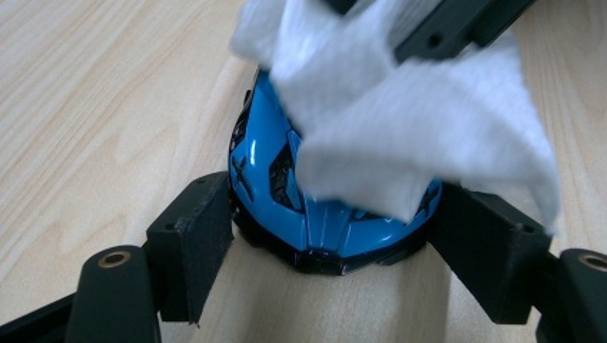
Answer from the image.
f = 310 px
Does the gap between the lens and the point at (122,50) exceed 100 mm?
yes

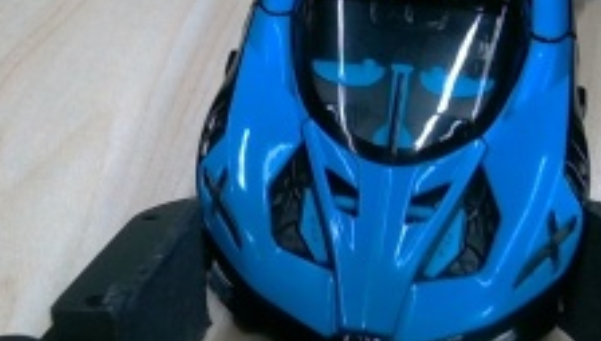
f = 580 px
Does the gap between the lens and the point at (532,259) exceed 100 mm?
no

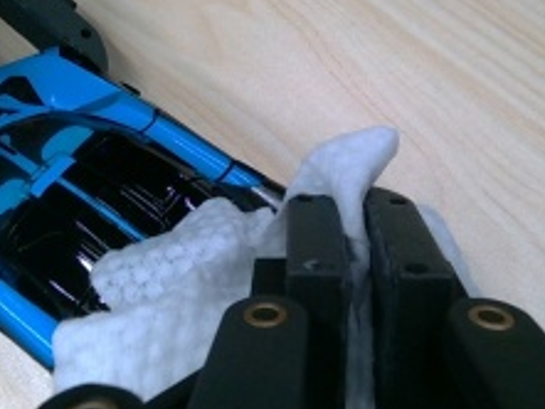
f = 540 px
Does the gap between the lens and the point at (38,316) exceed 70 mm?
yes

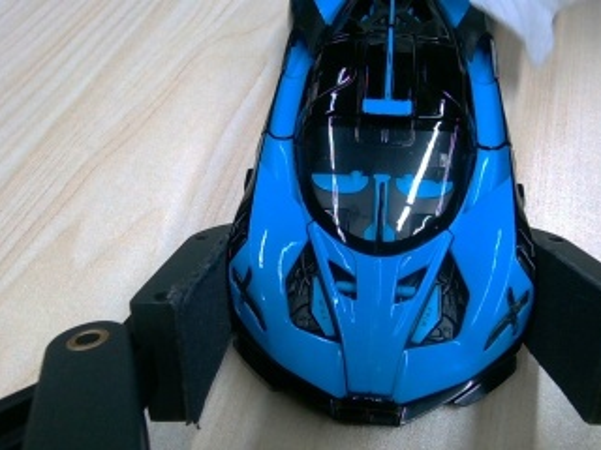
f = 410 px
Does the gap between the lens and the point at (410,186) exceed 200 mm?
no

